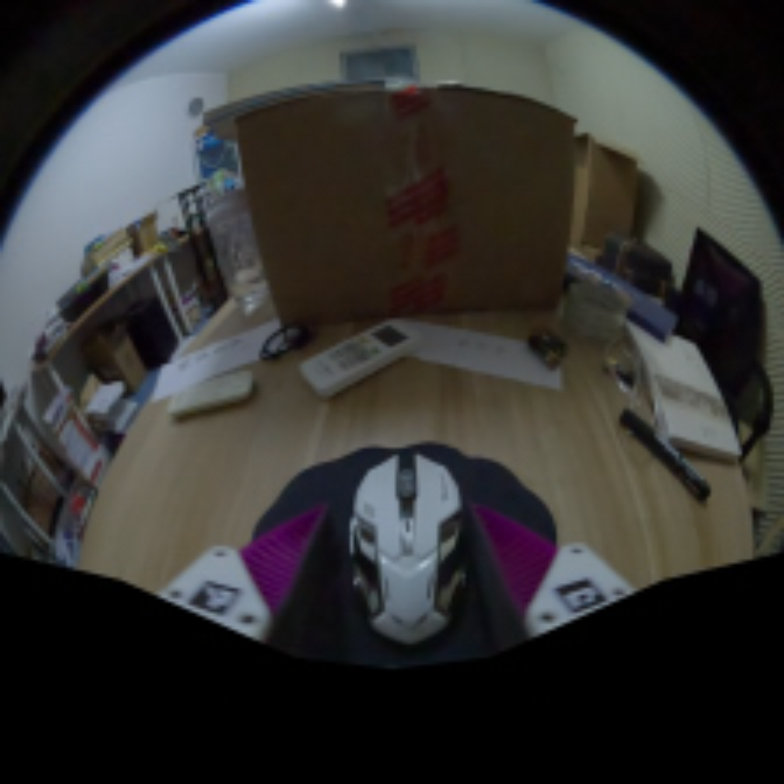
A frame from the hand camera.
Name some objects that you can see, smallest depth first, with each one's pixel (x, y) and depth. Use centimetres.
1. cardboard box: [362, 201], 29.5 cm
2. white remote control: [222, 390], 30.8 cm
3. white remote control: [358, 358], 32.0 cm
4. white paper sheet: [481, 351], 34.1 cm
5. clear plastic container: [229, 222], 37.3 cm
6. black cable: [285, 341], 37.6 cm
7. white paper sheet: [239, 351], 38.8 cm

